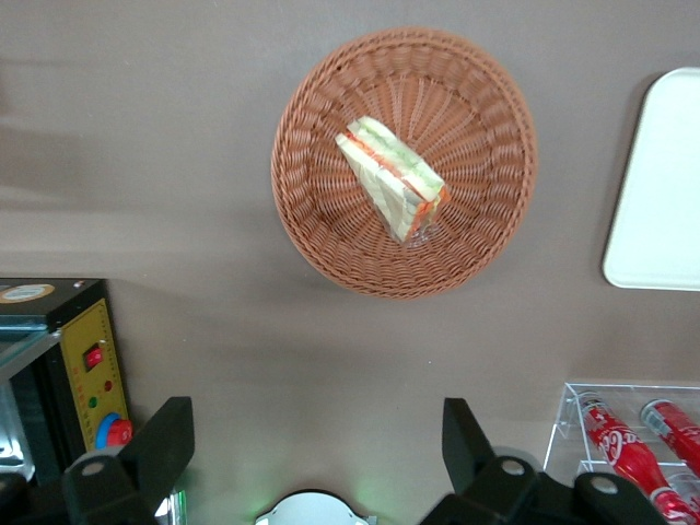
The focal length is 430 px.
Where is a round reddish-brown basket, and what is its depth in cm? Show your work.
Position in the image: (317, 240)
Edge pixels: (307, 259), (499, 67)
Span in pixels = √((499 - 307)² + (259 - 67)²) = 272 px
True span ≈ 29.2 cm
Distance from the camera = focal length · true span / span in pixels = 430 · 29.2 / 272 = 46.2 cm
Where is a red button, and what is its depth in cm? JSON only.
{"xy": [94, 358], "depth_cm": 53.7}
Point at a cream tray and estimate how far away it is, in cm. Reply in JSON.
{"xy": [661, 186], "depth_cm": 52.3}
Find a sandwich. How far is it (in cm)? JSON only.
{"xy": [391, 179], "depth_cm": 41.6}
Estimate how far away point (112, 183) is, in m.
0.526
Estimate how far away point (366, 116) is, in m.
0.491
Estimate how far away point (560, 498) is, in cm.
10.0
